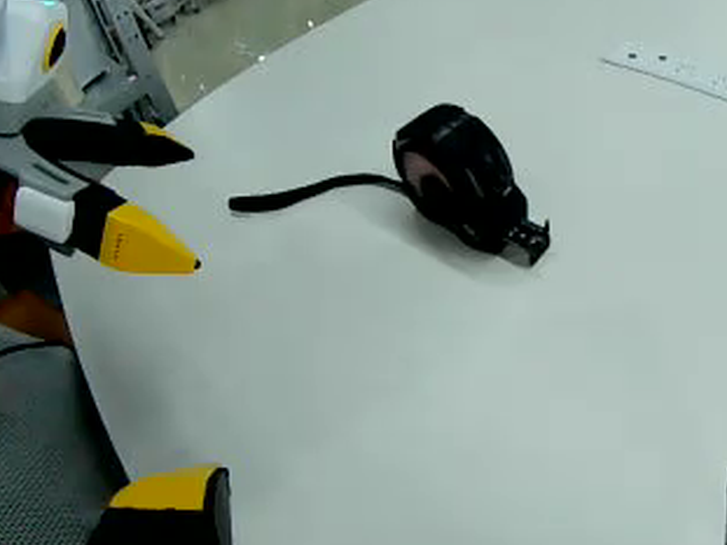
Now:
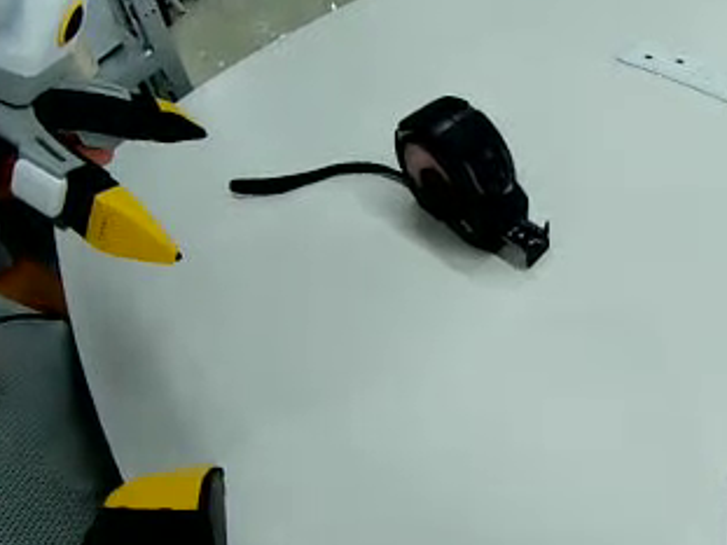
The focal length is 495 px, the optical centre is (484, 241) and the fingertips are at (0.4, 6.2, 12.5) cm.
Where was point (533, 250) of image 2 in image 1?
[535, 249]
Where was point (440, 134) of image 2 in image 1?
[439, 141]
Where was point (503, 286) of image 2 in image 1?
[506, 288]
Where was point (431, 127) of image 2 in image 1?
[429, 134]
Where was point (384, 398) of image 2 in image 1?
[395, 402]
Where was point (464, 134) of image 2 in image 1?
[461, 140]
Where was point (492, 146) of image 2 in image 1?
[490, 150]
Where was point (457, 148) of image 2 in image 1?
[455, 154]
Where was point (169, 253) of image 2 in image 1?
[188, 263]
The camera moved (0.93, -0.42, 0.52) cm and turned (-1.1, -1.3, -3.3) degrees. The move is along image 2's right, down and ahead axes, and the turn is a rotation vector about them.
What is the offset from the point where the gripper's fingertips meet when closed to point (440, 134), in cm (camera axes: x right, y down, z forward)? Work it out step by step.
In image 1: (439, 141)
Lens distortion: small
With the camera's turn undone = (439, 141) rotated by (1.1, 1.3, 3.3) degrees = (456, 129)
Disparity in x = 456 - 440 = 16 px
Pixels from centre = 456 - 484 = -28 px
Depth = (focal length * move right - pixels from centre * move ahead) / disparity = (495 * 0.93 - (-28) * 0.52) / 16 = (460.35 - (-14.56)) / 16 = 474.91 / 16 = 29.7 cm
Right of the camera = (x - centre x) * depth / focal length = (440 - 484) * 29.7 / 495 = -2.6 cm
Down from the camera = (y - centre y) * depth / focal length = (134 - 241) * 29.7 / 495 = -6.4 cm
Offset = (right, down, depth) - fingertips = (-2.6, -6.4, 29.7) - (0.4, 6.2, 12.5) = (-3.0, -12.6, 17.2) cm
Would closing now pinch that exact spot? no
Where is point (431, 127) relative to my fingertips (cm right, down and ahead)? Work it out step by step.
In image 1: (429, 134)
Lens distortion: small
With the camera's turn undone = (429, 134) rotated by (1.1, 1.3, 3.3) degrees = (447, 122)
Disparity in x = 447 - 431 = 16 px
Pixels from centre = 447 - 484 = -37 px
Depth = (focal length * move right - pixels from centre * move ahead) / disparity = (495 * 0.93 - (-37) * 0.52) / 16 = (460.35 - (-19.24)) / 16 = 479.59 / 16 = 30.0 cm
Right of the camera ~ -3.3 cm
Down from the camera ~ -7.0 cm
Offset = (right, down, depth) - fingertips = (-3.3, -7.0, 30.0) - (0.4, 6.2, 12.5) = (-3.7, -13.2, 17.5) cm
Would closing now pinch that exact spot? no
